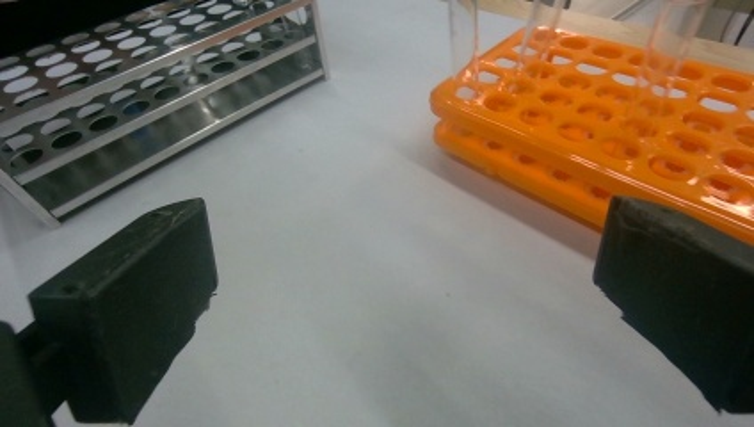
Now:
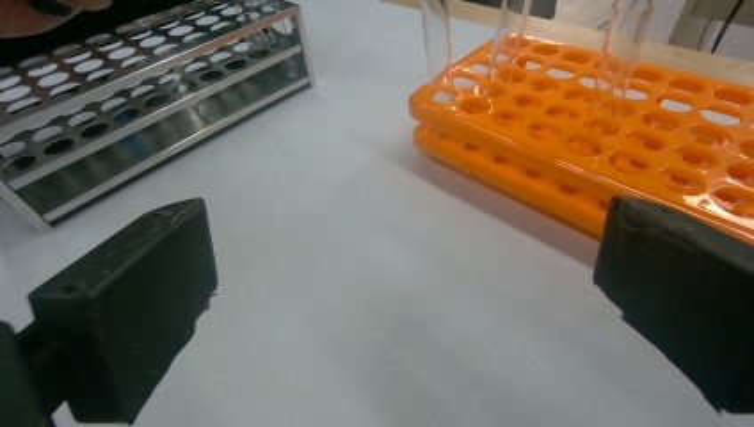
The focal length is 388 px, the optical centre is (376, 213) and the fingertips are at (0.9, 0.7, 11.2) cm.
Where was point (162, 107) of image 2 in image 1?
[172, 100]
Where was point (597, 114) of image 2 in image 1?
[634, 113]
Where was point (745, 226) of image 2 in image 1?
out of view
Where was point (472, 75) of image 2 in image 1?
[497, 70]
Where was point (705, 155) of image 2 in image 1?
[749, 159]
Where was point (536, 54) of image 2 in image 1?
[565, 48]
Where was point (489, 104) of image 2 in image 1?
[515, 100]
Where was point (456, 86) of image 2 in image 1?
[480, 81]
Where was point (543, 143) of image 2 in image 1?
[573, 143]
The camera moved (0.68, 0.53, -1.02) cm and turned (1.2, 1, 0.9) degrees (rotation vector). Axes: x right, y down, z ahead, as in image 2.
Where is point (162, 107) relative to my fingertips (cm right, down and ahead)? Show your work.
Same point in image 1: (172, 100)
Lens distortion: small
Without the rotation = (172, 100) rotated by (-1.2, -1, -0.9) degrees = (163, 111)
Shift in y = 111 - 107 = 4 px, too small to triangulate
Depth by eye ~ 27.9 cm
Right of the camera = (x - centre x) * depth / focal length = (162 - 376) * 27.9 / 388 = -15.4 cm
Down from the camera = (y - centre y) * depth / focal length = (107 - 213) * 27.9 / 388 = -7.6 cm
From the fingertips = (right, down, depth) - fingertips = (-15.4, -7.6, 27.9) - (0.9, 0.7, 11.2) = (-16.3, -8.3, 16.7) cm
Between the fingers? no
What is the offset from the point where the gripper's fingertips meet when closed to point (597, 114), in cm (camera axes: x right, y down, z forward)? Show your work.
Same point in image 1: (634, 113)
Lens distortion: small
Without the rotation = (634, 113) rotated by (-1.2, -1, -0.9) degrees = (622, 119)
Shift in x = 622 - 597 = 25 px
Pixels from centre = 622 - 376 = 246 px
Depth = (focal length * move right - pixels from centre * move ahead) / shift = (388 * 0.68 - 246 * (-1.02)) / 25 = (263.84 - (-250.92)) / 25 = 514.76 / 25 = 20.6 cm
Right of the camera = (x - centre x) * depth / focal length = (597 - 376) * 20.6 / 388 = 11.7 cm
Down from the camera = (y - centre y) * depth / focal length = (114 - 213) * 20.6 / 388 = -5.3 cm
From the fingertips = (right, down, depth) - fingertips = (11.7, -5.3, 20.6) - (0.9, 0.7, 11.2) = (10.8, -6.0, 9.4) cm
Between the fingers? no
